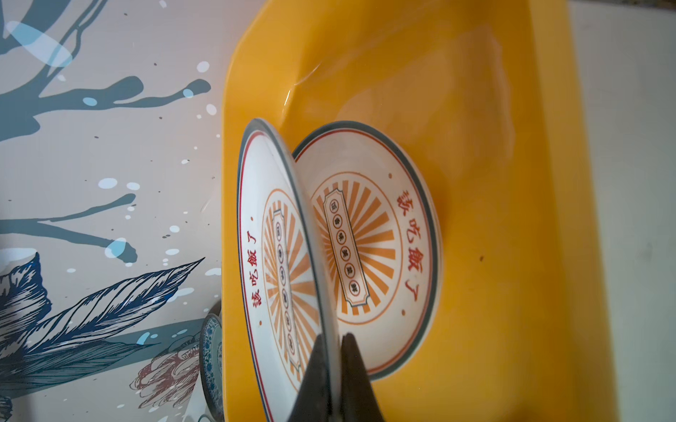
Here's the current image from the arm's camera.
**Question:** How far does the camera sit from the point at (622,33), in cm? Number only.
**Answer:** 10.6

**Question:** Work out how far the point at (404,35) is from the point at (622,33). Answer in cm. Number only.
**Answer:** 11.0

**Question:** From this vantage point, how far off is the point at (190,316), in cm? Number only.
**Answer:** 42.5

